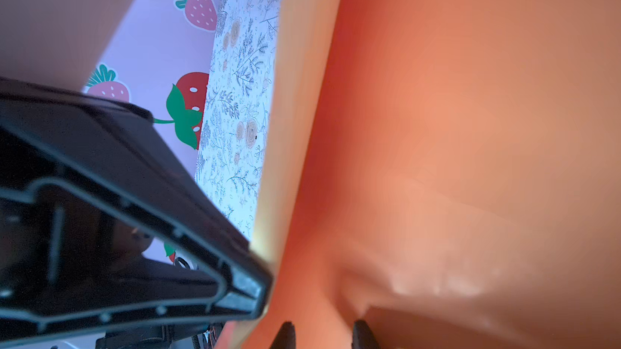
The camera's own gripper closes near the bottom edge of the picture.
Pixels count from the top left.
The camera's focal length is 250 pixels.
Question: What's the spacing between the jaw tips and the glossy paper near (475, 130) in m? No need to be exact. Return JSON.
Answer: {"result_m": 0.08}

